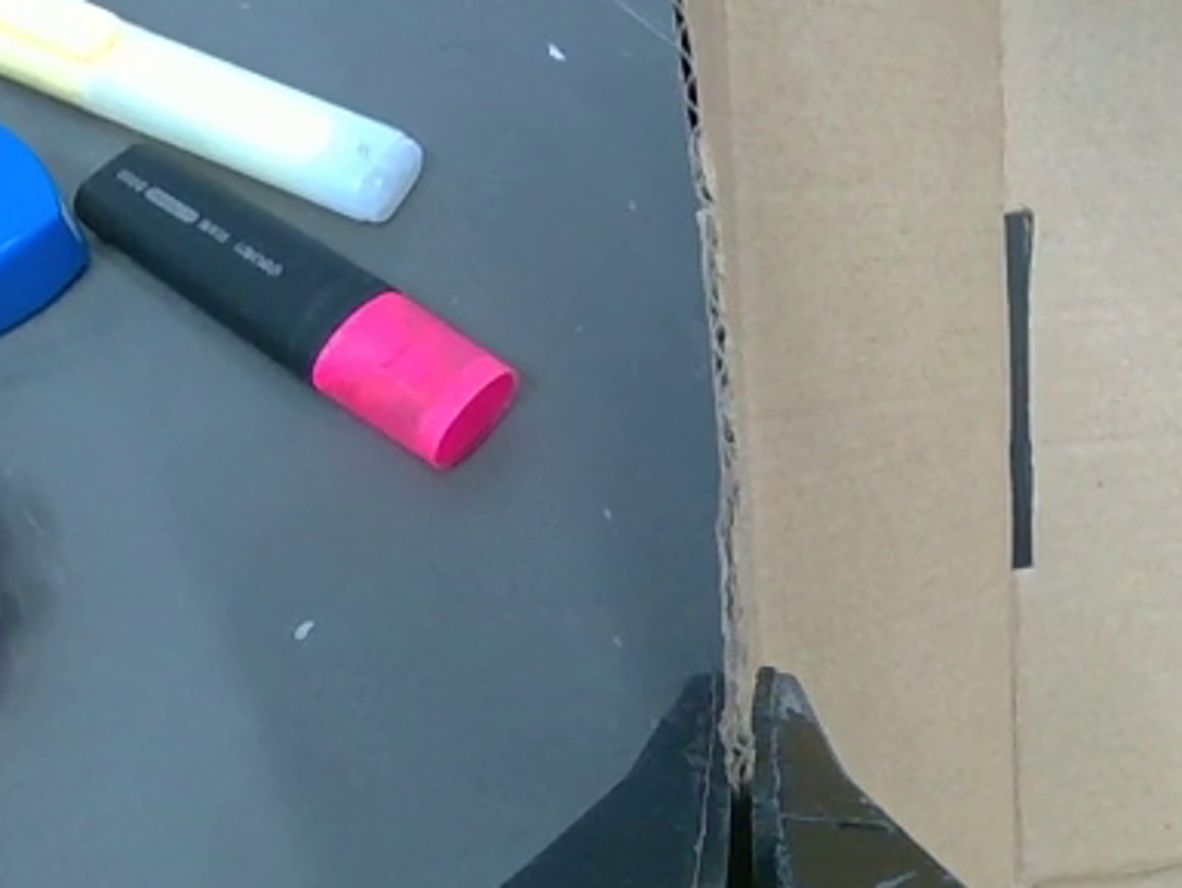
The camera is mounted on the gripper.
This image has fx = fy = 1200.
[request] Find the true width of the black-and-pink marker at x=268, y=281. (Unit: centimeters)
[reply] 2.6cm
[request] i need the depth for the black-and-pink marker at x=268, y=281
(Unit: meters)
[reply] 0.246m
